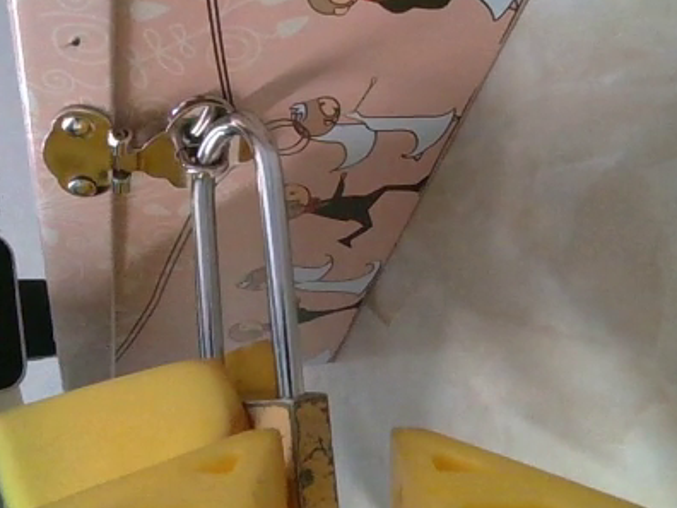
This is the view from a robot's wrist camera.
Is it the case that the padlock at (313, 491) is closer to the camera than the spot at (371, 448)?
Yep
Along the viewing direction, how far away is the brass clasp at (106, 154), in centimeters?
11.1 centimeters
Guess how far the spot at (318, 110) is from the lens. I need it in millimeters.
124 millimeters
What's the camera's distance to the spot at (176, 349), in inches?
7.0 inches
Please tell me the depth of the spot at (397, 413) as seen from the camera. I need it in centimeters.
18.4 centimeters
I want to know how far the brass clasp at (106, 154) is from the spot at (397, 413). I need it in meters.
0.109 meters
